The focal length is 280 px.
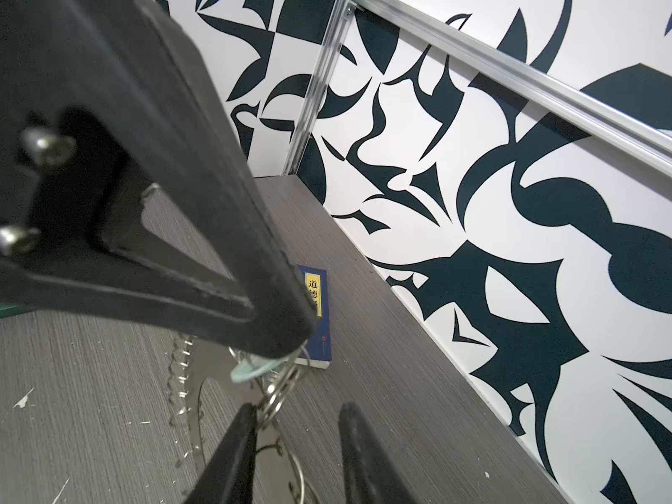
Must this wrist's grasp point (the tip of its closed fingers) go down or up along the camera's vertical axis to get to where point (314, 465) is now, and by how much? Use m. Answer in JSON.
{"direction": "down", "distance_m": 0.208}

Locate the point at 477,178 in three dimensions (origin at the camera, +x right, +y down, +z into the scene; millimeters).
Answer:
(244, -122, 535)

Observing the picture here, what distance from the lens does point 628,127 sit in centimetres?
38.7

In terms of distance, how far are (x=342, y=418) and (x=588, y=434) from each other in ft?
2.001

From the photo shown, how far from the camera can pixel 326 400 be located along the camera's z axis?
0.423 metres

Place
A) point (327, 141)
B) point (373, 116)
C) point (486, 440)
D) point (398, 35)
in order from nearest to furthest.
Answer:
point (486, 440) < point (398, 35) < point (373, 116) < point (327, 141)

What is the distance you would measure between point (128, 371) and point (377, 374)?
37.7cm

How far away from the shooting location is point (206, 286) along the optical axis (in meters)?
0.071

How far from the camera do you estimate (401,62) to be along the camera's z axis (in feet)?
1.901

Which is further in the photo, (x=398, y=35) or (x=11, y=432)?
(x=398, y=35)

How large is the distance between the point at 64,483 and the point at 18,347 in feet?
0.531

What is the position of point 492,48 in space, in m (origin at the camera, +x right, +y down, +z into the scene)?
(0.227, -0.283, 0.456)

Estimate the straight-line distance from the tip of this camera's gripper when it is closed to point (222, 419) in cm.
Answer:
32.2

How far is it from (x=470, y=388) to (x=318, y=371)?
311mm

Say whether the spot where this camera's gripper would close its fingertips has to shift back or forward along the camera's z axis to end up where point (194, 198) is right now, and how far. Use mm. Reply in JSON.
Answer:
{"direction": "back", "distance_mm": 40}

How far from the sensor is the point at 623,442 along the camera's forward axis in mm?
476

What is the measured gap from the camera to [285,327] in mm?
68

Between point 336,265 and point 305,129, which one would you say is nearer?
point 336,265

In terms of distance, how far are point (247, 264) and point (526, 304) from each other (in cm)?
58.0

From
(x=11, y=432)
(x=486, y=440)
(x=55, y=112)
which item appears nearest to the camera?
(x=55, y=112)

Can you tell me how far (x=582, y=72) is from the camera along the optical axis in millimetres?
422

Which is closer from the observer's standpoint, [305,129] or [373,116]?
[373,116]

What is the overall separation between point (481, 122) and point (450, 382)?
43.6 cm

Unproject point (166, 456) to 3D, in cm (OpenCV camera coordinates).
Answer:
(-19.3, 21.8, 29.6)

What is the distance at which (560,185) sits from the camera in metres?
0.464

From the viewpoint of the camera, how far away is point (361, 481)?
73mm

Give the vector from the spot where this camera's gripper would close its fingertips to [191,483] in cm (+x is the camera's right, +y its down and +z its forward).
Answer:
(-14.7, 19.0, 20.0)
